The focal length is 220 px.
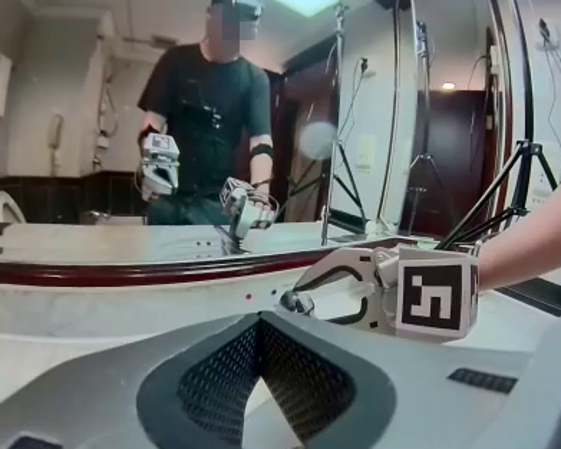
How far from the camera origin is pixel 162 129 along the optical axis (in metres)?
0.696

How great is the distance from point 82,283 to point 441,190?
3.499ft

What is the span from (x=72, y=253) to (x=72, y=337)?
376mm

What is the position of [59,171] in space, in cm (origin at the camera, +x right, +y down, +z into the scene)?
(-151.9, -33.7, 102.6)

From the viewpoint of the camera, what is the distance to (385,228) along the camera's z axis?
2.437ft

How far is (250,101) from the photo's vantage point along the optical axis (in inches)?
32.62

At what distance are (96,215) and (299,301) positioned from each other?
2.127 metres

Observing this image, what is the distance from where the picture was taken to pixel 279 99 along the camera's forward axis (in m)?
1.893

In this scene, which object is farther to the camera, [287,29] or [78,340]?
[287,29]

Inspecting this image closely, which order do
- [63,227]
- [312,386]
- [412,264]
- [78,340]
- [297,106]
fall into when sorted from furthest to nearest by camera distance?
[297,106] → [63,227] → [78,340] → [412,264] → [312,386]

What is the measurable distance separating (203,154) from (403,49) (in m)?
1.036

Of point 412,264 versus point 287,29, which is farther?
point 287,29

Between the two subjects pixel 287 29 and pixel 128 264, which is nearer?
pixel 128 264

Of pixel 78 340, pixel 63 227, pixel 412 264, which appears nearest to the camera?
pixel 412 264

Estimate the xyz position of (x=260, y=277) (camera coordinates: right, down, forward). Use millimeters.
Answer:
(-35, 95, 379)

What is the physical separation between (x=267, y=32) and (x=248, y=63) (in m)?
1.107

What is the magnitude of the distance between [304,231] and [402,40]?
40.55 inches

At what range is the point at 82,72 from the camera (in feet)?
2.972

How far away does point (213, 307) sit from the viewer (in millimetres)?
345

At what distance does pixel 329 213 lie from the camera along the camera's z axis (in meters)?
0.676

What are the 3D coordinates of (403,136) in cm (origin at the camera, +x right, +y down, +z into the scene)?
(54.1, -36.6, 83.4)

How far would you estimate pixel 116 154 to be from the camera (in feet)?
5.311

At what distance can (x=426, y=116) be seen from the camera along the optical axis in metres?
0.744
